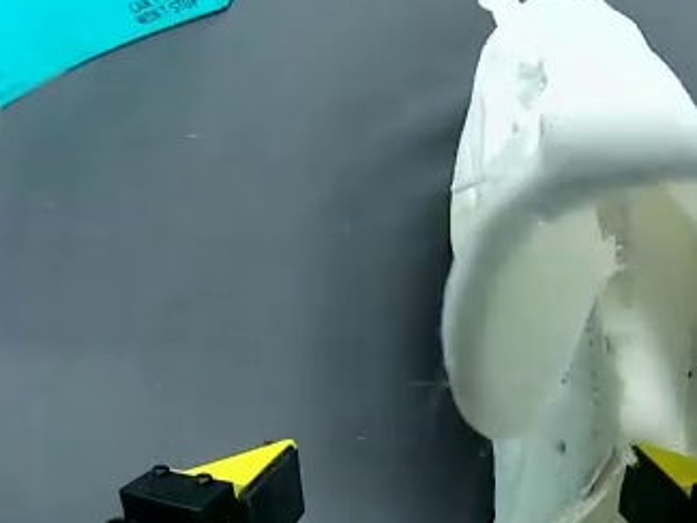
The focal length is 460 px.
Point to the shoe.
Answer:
(623, 309)

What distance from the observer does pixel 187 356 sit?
207mm

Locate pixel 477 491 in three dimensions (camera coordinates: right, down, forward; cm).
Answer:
(4.7, 9.1, 15.7)

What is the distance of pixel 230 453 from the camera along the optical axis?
0.190 meters

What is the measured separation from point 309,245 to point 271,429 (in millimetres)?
82

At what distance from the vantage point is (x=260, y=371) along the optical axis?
0.639 feet

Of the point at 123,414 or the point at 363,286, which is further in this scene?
the point at 123,414

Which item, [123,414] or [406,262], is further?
[123,414]

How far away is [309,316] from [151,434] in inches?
4.23

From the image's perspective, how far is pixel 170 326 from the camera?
214 millimetres

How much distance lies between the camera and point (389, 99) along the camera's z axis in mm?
211

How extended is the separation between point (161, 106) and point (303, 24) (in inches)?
3.89

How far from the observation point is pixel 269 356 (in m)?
0.195

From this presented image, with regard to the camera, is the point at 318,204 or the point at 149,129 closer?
the point at 318,204

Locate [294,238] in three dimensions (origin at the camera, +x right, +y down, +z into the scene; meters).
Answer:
(-0.025, -0.010, 0.205)

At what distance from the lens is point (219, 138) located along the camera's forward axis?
23.4cm

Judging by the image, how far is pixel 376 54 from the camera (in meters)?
0.220

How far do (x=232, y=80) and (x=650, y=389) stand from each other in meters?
0.256
